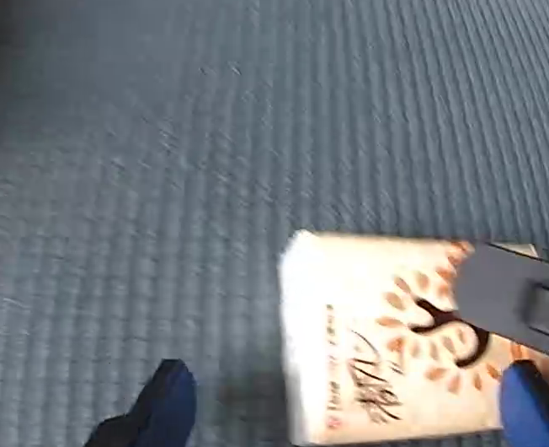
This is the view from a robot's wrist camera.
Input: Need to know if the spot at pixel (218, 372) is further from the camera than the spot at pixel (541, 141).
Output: Nope.
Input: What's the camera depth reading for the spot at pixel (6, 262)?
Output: I'd estimate 11.4 cm.
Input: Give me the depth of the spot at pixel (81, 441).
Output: 10.0 cm, roughly.
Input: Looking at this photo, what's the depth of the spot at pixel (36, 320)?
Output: I'd estimate 11.0 cm.
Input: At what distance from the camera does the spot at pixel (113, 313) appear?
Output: About 11.4 cm.
